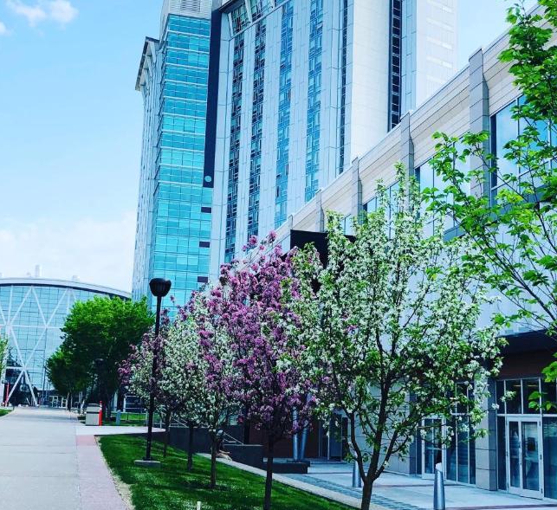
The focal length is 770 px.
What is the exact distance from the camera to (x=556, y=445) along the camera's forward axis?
2250cm

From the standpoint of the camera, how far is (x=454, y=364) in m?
9.94

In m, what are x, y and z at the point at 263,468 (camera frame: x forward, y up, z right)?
(30.89, -8.56, -0.58)

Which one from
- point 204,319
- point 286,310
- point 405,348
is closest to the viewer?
point 405,348

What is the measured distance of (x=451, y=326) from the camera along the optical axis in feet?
32.6

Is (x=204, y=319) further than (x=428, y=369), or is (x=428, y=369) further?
(x=204, y=319)

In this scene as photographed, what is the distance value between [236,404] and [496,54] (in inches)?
567

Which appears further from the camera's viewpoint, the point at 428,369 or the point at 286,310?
the point at 286,310

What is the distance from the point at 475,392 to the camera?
34.4ft

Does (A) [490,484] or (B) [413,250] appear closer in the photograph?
(B) [413,250]

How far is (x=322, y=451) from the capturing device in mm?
39002

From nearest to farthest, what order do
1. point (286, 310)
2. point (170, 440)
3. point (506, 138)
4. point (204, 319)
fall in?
point (286, 310), point (204, 319), point (506, 138), point (170, 440)

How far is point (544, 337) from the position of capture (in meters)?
21.2

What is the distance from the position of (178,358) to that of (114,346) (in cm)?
4526

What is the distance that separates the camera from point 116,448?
105 feet

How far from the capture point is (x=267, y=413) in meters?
15.1

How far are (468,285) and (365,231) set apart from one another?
169 cm

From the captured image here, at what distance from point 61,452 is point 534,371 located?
17150 millimetres

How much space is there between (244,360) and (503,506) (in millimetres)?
9713

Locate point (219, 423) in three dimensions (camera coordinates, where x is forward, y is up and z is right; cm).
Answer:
(1992, -437, -152)

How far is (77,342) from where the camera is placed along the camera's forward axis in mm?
70148

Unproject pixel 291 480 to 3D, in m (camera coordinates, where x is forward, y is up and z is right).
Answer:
(25.00, -7.36, 0.43)

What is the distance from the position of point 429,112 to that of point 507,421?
41.7 ft
